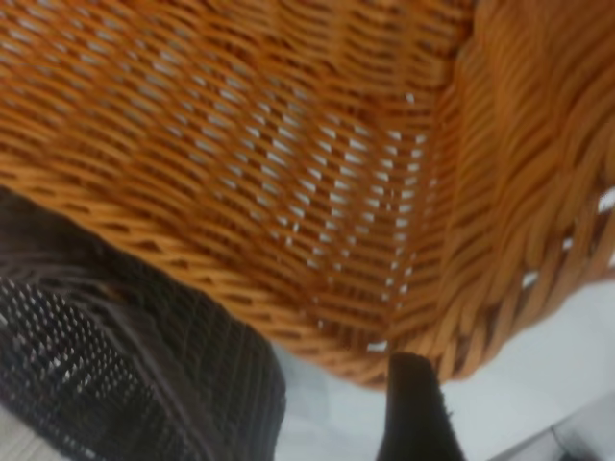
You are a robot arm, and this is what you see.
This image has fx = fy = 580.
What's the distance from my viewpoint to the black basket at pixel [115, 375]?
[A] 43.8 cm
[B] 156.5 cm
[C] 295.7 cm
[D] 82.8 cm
A
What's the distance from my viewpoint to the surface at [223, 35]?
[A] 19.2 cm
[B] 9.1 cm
A
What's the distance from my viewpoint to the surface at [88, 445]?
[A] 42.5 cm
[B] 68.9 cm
A
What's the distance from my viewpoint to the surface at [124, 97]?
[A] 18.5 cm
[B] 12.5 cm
A
